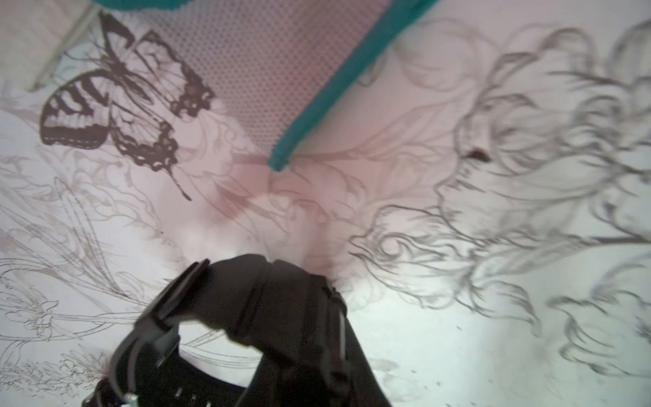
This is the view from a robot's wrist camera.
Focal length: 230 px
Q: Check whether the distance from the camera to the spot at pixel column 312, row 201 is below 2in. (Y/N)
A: N
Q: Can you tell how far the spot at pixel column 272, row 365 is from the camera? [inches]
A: The spot at pixel column 272, row 365 sits about 2.6in away.
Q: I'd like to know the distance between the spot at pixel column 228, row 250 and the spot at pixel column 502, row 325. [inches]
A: The distance is about 5.0in.
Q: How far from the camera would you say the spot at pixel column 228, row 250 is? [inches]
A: That's 4.1in.
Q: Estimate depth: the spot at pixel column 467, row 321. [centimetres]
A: 10.2cm from the camera.
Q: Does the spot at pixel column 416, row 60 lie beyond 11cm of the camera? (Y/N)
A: N
